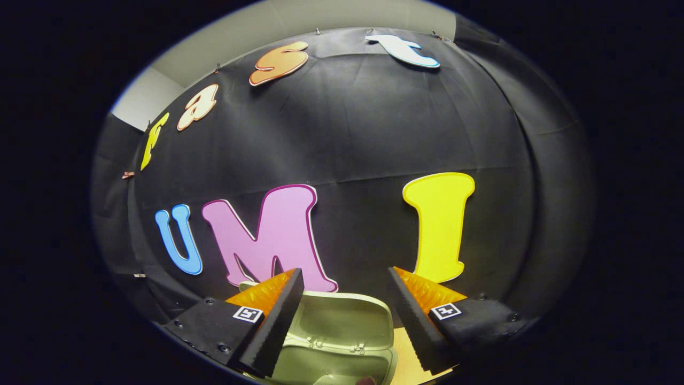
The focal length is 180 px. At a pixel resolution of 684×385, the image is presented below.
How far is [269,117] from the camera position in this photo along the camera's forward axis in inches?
13.56

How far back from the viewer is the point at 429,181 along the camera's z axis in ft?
0.965

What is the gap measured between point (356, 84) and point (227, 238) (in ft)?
1.761

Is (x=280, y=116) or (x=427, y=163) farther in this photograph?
(x=280, y=116)

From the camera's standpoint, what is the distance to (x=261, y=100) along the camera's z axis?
347 millimetres

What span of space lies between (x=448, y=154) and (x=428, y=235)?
0.193 m

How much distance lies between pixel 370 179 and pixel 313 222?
0.145 m

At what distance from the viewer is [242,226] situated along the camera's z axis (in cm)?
35.4

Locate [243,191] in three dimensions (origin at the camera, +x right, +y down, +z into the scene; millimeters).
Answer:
(-233, -17, 351)

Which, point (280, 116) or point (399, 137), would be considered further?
point (280, 116)

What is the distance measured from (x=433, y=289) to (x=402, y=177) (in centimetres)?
24.9

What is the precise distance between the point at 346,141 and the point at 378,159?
0.244ft

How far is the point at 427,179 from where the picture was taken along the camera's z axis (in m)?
0.295

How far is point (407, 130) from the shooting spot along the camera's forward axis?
11.91 inches

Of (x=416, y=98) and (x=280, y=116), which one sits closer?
(x=416, y=98)

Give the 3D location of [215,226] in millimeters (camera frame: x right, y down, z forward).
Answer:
(-348, 88, 364)

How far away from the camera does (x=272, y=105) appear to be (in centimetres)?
34.3

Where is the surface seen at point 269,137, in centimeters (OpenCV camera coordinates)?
(-17.0, -15.8, 34.4)

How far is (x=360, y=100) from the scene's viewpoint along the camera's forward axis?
0.314 metres

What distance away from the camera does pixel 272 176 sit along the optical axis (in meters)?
0.343

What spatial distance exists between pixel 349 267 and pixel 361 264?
26 millimetres
